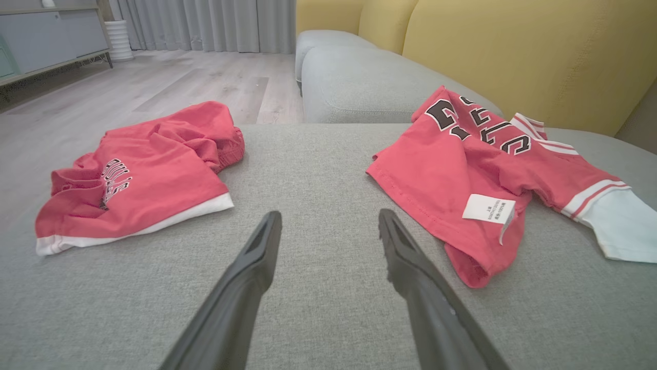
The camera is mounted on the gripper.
Q: Which is nearer in depth, pixel x=427, y=189 or pixel x=59, y=296?
A: Pixel x=59, y=296.
Q: How much distance separates the camera from pixel x=359, y=60?
A: Around 41.1 inches.
Q: Which is closer to the camera if you compare pixel x=288, y=349 and pixel x=567, y=237?
A: Pixel x=288, y=349.
Q: What's the depth to pixel x=349, y=154?
A: Around 13.5 inches.
Q: How far do you reckon pixel x=59, y=296 is from pixel x=349, y=154?
A: Around 12.3 inches.
